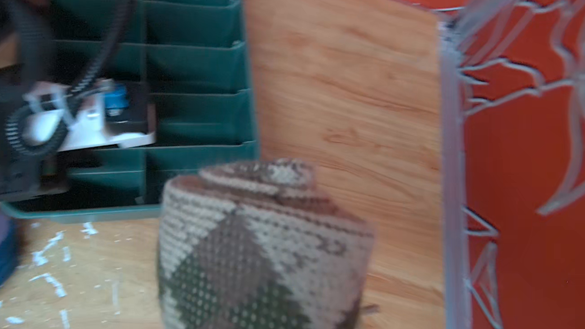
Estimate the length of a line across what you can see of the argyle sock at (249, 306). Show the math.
Physical span ≈ 4.0 cm
Edge pixels: (161, 306), (358, 306)
Span in pixels = 358 − 161 = 197 px
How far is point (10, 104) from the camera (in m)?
0.210
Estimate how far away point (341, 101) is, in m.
0.451
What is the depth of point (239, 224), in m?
0.055
